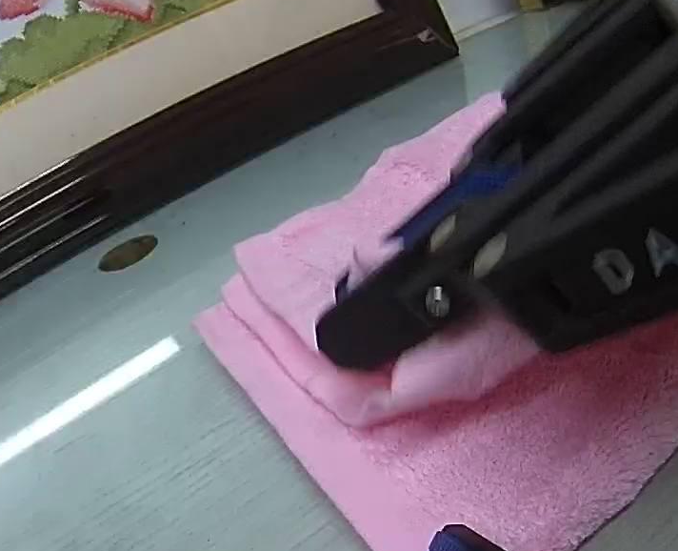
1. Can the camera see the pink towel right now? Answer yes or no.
yes
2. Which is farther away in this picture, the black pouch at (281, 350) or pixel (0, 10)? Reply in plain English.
No black pouch in view, so I can't say.
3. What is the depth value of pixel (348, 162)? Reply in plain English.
By my estimate, pixel (348, 162) is 0.397 meters from the camera.
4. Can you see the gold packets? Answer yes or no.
no
